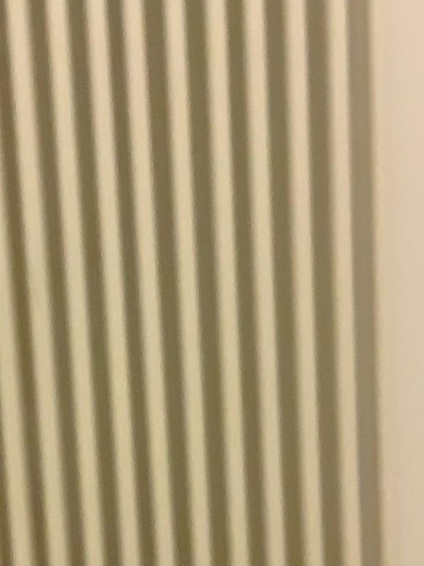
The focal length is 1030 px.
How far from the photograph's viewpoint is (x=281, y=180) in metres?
1.34

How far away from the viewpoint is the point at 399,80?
1.33 m

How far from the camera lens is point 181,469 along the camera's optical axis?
4.19 feet

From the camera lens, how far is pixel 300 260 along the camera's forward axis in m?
1.32

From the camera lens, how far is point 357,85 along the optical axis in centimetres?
130

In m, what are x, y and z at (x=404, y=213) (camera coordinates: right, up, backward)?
(0.24, 0.09, -1.35)

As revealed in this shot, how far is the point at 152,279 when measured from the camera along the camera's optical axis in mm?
1312

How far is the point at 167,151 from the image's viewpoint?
4.17 feet

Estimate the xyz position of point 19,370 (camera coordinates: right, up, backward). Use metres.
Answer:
(-0.25, -0.11, -1.31)

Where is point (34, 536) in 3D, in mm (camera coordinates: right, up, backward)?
(-227, -324, -1289)

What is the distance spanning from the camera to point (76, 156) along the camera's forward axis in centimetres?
123

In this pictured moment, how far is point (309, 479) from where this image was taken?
50.0 inches
